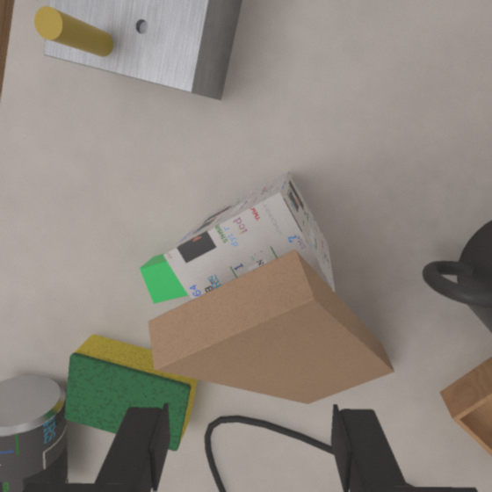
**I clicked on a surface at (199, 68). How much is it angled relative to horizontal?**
roughly 89°

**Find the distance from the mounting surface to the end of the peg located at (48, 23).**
roughly 4.7 cm

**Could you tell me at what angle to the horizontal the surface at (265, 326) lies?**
roughly 45°

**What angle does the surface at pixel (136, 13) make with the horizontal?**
roughly 0°

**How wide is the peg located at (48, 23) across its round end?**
roughly 1.3 cm

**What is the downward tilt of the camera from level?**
roughly 71°

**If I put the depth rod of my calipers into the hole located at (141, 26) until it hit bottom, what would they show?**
roughly 0.5 cm

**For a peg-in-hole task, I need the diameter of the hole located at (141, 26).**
roughly 0.7 cm

